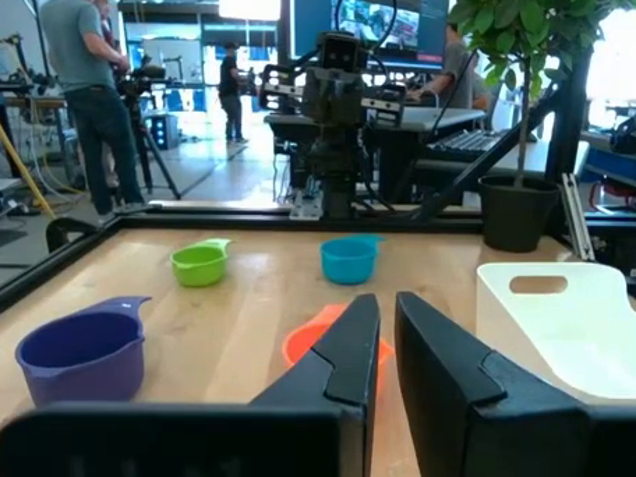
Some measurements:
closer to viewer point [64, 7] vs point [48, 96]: Point [64, 7]
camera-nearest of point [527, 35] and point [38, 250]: Point [527, 35]
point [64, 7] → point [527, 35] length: 106.5 inches
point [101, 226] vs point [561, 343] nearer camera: Point [561, 343]
